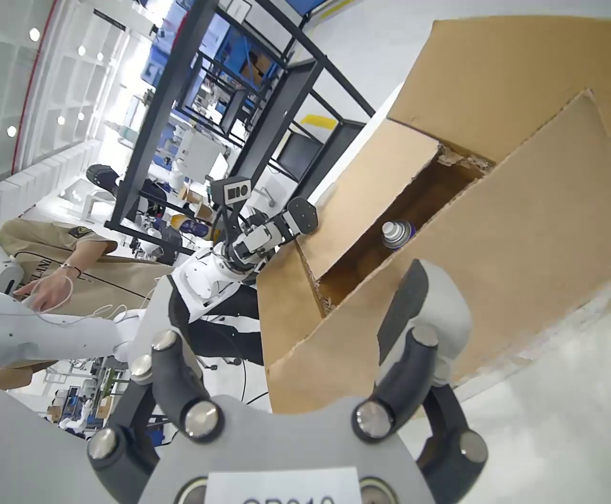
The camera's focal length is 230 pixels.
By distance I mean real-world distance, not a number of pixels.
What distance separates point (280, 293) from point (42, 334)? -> 48.2 centimetres
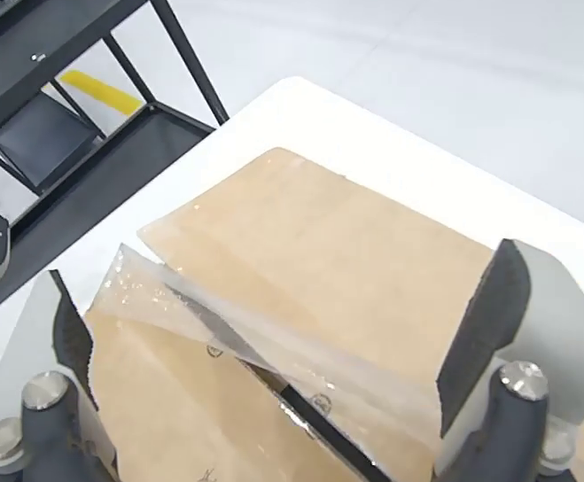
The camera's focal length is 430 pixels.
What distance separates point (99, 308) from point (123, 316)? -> 2.0 centimetres
